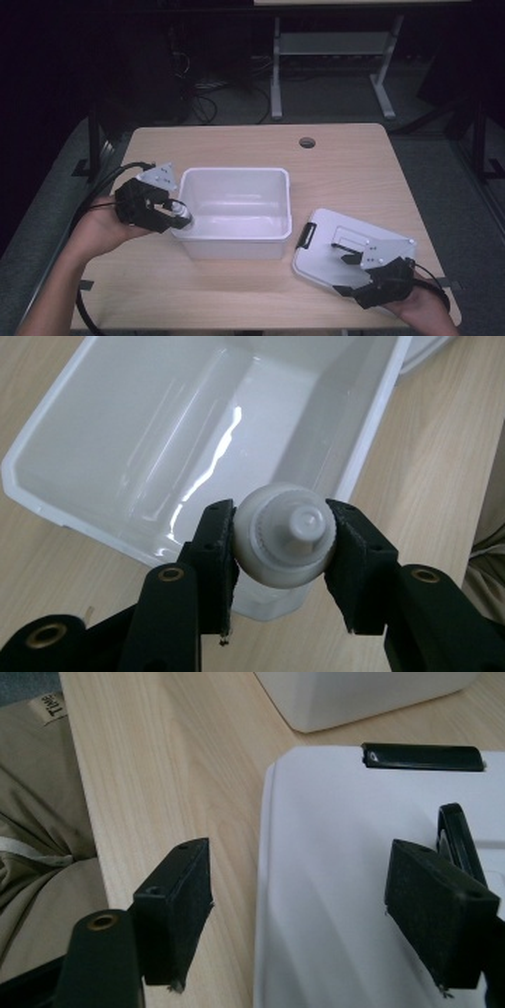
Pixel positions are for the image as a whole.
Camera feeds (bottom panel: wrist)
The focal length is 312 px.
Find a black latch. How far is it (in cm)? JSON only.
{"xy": [422, 755], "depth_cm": 17.3}
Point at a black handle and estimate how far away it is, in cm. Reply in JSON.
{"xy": [455, 840], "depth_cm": 11.0}
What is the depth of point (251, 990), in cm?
14.8
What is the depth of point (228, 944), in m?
0.16
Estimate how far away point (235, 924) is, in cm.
16.1
